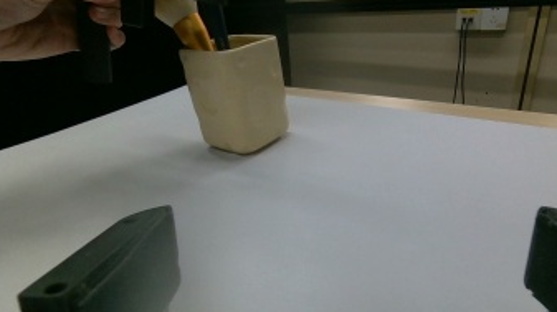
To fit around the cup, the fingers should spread 0.098 m.
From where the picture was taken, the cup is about 0.344 m away.
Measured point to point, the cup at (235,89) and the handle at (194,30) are 0.073 m apart.
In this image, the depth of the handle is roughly 0.349 m.
